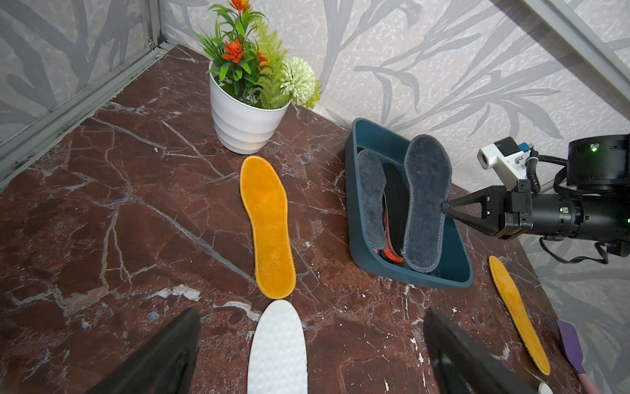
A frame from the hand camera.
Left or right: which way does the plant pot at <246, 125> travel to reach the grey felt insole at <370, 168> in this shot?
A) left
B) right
B
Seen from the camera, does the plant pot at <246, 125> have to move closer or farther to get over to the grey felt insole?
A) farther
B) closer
A
